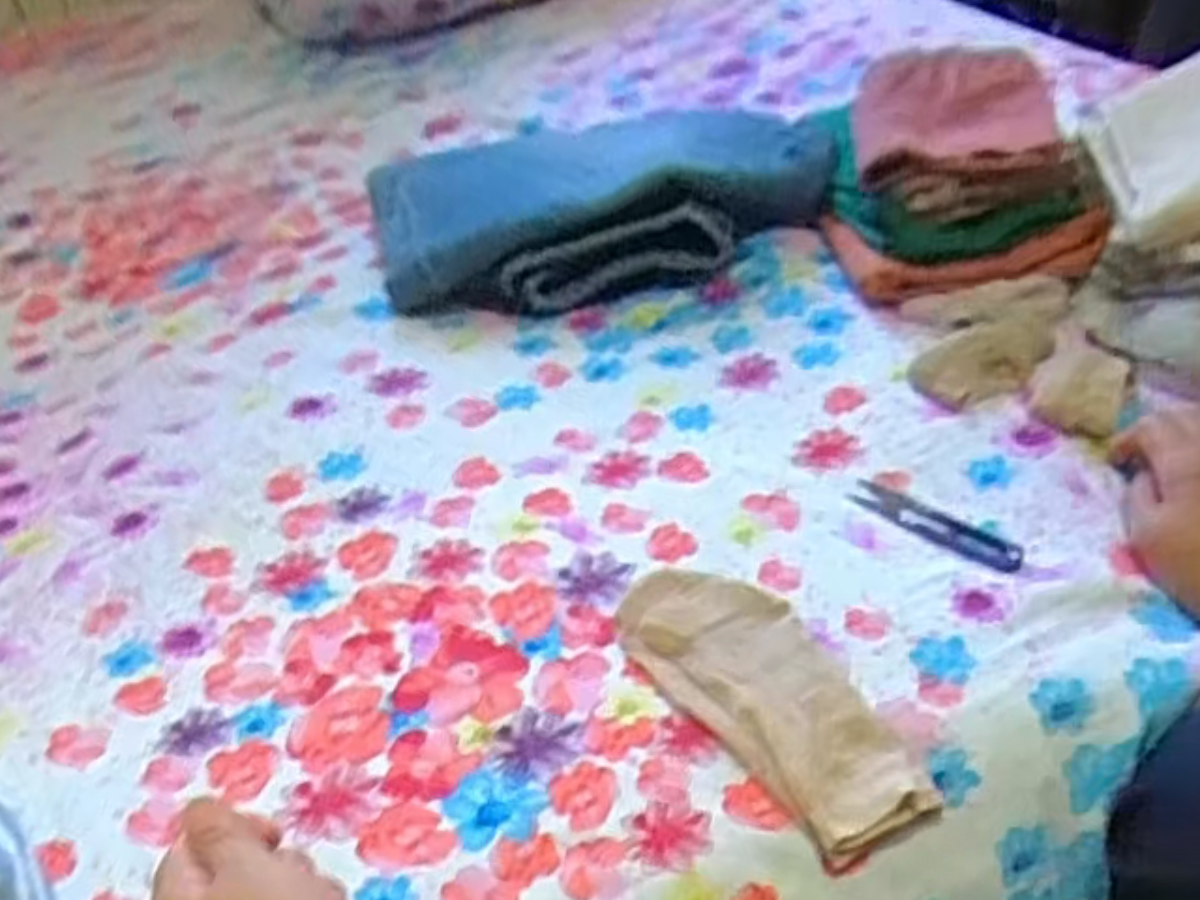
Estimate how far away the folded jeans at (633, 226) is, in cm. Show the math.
Opposite edges: (375, 241), (839, 164)
True span: about 34.9 cm
Span in pixels = sqrt((839 - 375)^2 + (241 - 164)^2) = 470 px
Focal length: about 1160 px
Depth = focal length * true span / span in pixels = 1160 * 34.9 / 470 = 86.1 cm
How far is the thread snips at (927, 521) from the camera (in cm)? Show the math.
Opposite edges: (854, 490), (1023, 565)
True span: about 10.3 cm
Span in pixels = sqrt((1023 - 854)^2 + (565 - 490)^2) = 185 px
Depth = focal length * true span / span in pixels = 1160 * 10.3 / 185 = 64.6 cm
